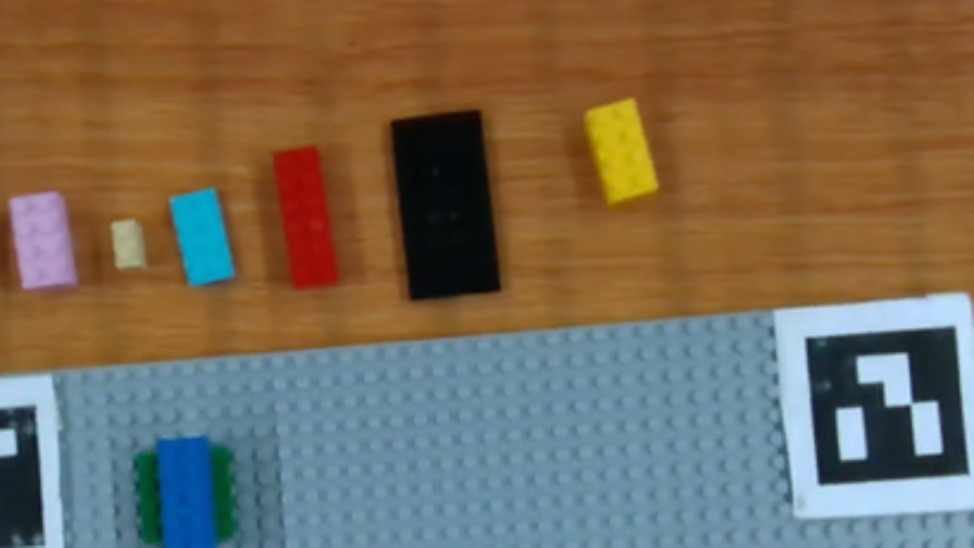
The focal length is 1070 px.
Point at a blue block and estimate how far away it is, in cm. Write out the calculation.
Location: (196, 206)
Endpoints: (193, 194), (212, 283)
Span in the image = √((212 − 193)² + (283 − 194)²) = 91 px
Actual span ≈ 3.2 cm
Distance from the camera = focal length × actual span ÷ span in the image = 1070 × 3.2 ÷ 91 = 37.6 cm
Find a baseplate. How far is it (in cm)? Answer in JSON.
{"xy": [513, 489], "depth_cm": 37.1}
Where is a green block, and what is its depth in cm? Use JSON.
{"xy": [148, 487], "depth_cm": 37.6}
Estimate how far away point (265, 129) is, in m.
0.382
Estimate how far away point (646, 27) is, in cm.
37.6
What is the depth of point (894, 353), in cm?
36.4
